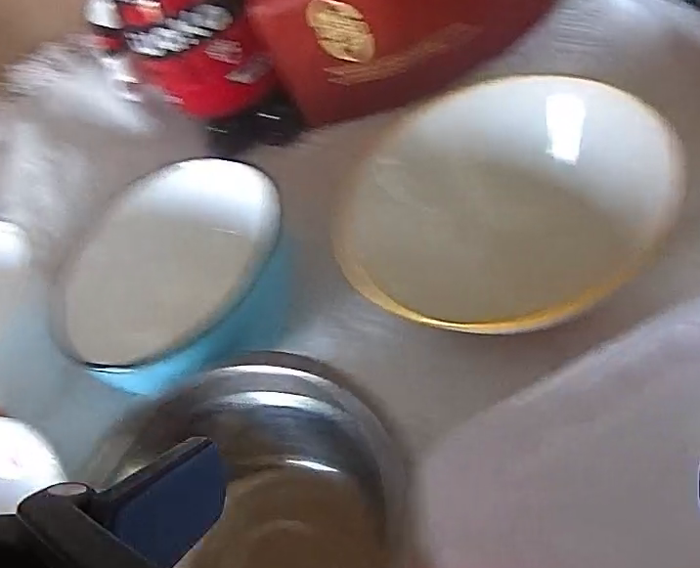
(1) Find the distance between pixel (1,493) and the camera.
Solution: 36.1 centimeters or so.
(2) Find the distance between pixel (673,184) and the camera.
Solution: 26.1 centimeters or so.
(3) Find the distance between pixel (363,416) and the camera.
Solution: 26.1 centimeters or so.
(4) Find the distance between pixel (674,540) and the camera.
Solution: 23.4 centimeters or so.
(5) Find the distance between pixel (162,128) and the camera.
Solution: 53.8 centimeters or so.
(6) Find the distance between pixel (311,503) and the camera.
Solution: 29.8 centimeters or so.
